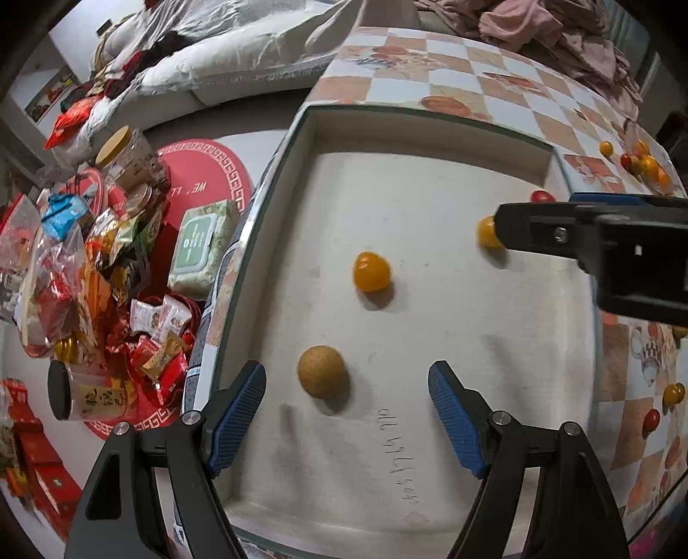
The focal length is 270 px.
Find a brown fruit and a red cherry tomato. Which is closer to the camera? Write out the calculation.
Brown fruit: pixel (323, 375), depth ≈ 12.0 cm
Red cherry tomato: pixel (541, 195), depth ≈ 14.7 cm
Depths: 12.0 < 14.7
Closer: brown fruit
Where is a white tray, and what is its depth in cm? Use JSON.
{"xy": [402, 185], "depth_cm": 17.6}
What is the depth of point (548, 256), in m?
0.150
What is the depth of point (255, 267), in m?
0.145
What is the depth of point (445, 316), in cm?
14.4
